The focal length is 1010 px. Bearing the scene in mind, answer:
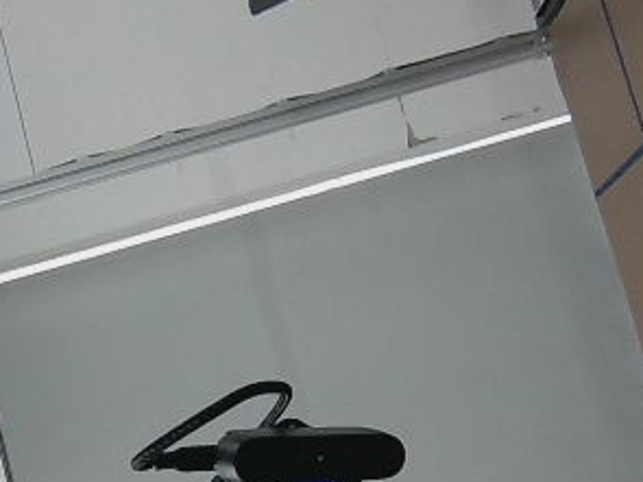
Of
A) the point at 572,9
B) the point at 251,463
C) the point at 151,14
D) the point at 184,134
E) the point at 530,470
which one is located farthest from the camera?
the point at 151,14

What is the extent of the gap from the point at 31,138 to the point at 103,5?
0.41 metres

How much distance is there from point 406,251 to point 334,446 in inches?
89.21

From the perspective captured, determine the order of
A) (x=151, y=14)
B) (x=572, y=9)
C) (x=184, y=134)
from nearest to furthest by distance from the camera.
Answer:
(x=572, y=9)
(x=184, y=134)
(x=151, y=14)

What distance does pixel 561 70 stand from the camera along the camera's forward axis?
4.853ft

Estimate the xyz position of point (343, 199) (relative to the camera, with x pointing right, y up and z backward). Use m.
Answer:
(0.056, 0.108, -2.725)

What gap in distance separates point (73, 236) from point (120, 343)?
320mm

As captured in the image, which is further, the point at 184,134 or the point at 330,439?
the point at 184,134

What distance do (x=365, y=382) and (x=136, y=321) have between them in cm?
63.0

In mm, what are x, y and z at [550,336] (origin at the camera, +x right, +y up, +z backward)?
(587, -249, -2648)

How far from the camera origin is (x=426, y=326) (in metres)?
2.66

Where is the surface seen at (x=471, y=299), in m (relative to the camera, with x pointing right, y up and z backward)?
(0.389, -0.155, -2.670)

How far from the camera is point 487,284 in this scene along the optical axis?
2676 millimetres

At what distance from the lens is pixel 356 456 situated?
44.0 centimetres

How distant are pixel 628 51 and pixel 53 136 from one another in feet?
6.16

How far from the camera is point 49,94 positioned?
2.77 meters

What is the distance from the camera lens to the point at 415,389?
263.3 centimetres

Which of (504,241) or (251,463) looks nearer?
(251,463)

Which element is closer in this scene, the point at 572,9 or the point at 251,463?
the point at 251,463

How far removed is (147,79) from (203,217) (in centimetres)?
40.5

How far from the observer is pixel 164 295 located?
269.2 centimetres

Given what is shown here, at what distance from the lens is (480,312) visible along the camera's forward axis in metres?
2.66

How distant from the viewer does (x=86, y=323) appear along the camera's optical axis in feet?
8.81
